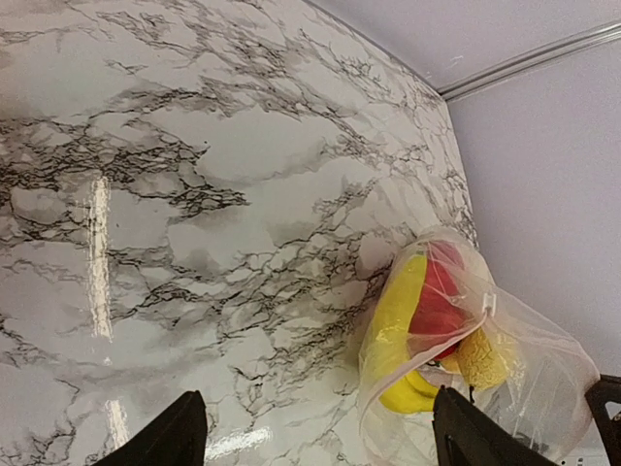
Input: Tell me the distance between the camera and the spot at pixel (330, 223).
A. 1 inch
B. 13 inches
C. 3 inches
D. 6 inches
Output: B.
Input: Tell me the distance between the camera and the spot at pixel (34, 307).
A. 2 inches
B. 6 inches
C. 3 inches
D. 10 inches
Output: B.
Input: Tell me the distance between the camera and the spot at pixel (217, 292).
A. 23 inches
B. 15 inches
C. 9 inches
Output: C.
